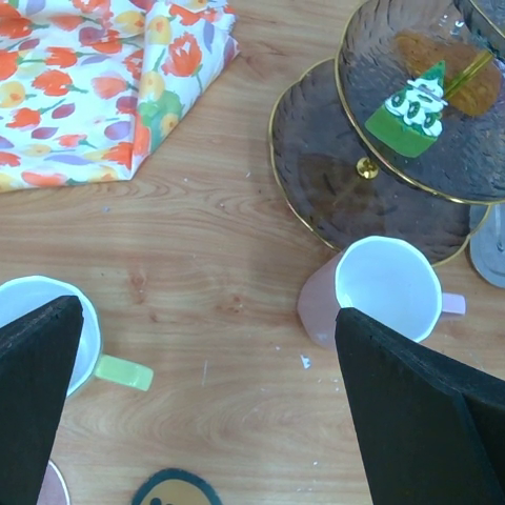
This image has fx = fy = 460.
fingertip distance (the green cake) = 260 mm.
